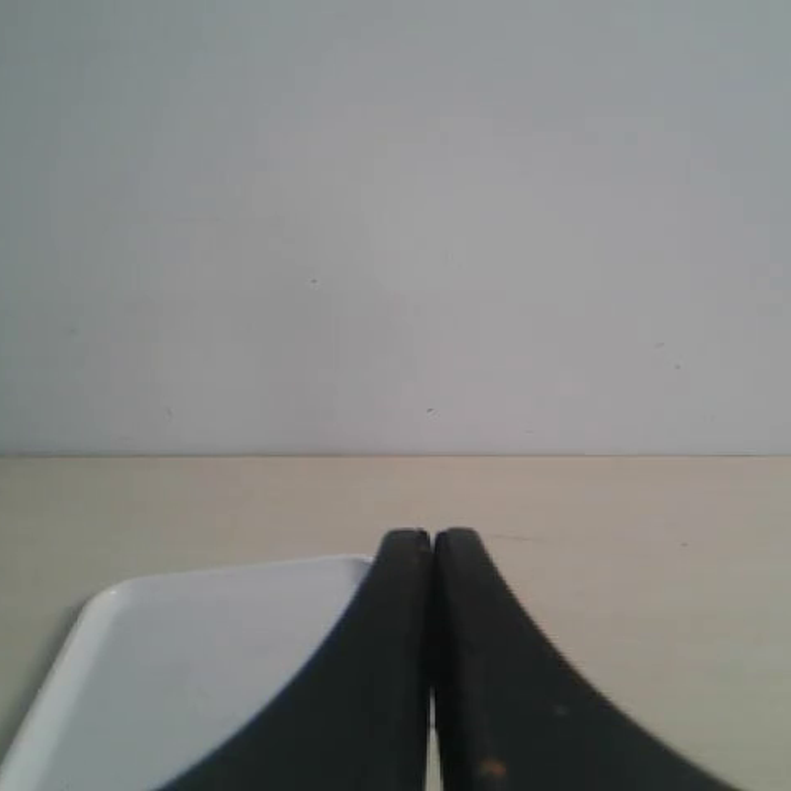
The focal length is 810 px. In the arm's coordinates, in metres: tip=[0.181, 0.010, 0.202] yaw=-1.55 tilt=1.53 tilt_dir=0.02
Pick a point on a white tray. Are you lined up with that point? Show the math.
White tray: pixel (168, 663)
Going straight down, the gripper lands: below the image
Offset right in the image ≈ -0.166 m
Offset up in the image ≈ 0.281 m
Image right, in the arm's axes = (cos(yaw), sin(yaw)) = (cos(-1.55), sin(-1.55)) = (0.021, -1.000)
Image up, in the arm's axes = (-sin(yaw), cos(yaw)) = (1.000, 0.021)
Move = offset right × image right + offset up × image up = -0.166 × (0.021, -1.000) + 0.281 × (1.000, 0.021) = (0.278, 0.172) m
Goal = tip + move = (0.181, 0.010) + (0.278, 0.172) = (0.459, 0.182) m
Length of the move = √(0.278² + 0.172²) = 0.327 m
Lined up (within 0.02 m)? 0.327 ≥ 0.02, so no
